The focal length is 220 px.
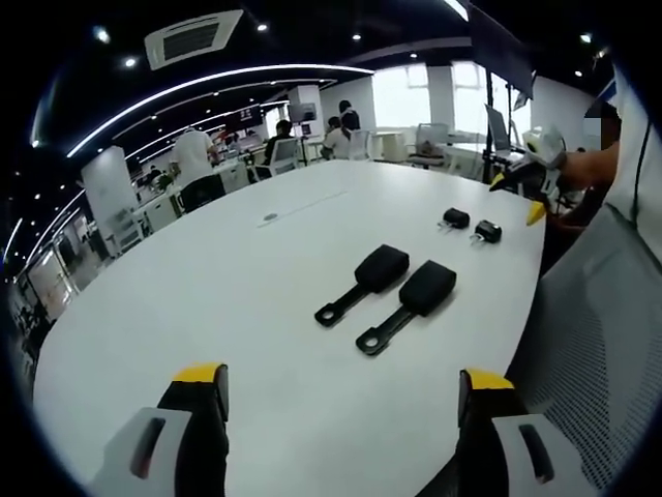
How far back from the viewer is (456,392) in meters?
0.169

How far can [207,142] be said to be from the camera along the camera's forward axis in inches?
70.48

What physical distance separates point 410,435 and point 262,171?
261.4cm

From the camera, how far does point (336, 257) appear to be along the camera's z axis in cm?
37.1

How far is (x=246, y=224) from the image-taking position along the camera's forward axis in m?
0.538

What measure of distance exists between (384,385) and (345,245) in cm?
25.9

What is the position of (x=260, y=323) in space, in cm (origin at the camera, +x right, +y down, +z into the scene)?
(-10.8, 7.6, 26.8)

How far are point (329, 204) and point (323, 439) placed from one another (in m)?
0.526

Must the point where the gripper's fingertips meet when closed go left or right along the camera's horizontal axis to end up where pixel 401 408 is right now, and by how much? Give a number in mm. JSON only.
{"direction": "right", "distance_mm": 52}

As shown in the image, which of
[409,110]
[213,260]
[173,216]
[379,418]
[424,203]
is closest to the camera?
[379,418]

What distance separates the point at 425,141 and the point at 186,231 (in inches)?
119.43

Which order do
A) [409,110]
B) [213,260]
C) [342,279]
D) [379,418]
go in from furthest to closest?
[409,110]
[213,260]
[342,279]
[379,418]

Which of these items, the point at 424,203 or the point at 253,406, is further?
the point at 424,203

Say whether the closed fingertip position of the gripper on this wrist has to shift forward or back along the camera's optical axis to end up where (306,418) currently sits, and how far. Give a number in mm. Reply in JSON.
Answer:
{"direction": "forward", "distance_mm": 52}

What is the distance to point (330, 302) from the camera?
0.926 feet

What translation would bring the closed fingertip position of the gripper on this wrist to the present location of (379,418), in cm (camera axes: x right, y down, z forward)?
(3.0, 8.1, 4.7)

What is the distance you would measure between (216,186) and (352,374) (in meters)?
2.444

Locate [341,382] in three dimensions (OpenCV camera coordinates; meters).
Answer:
(0.000, 0.117, 0.198)

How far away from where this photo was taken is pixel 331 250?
391 millimetres

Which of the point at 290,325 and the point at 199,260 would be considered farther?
the point at 199,260

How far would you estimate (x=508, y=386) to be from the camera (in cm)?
6.7

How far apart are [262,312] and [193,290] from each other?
165 mm

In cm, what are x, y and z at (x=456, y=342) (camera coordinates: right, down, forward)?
(13.0, 8.7, 21.5)

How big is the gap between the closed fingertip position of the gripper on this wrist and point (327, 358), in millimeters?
116

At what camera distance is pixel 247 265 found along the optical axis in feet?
1.232

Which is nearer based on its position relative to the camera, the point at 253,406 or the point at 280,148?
the point at 253,406

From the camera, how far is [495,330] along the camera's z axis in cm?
21.4
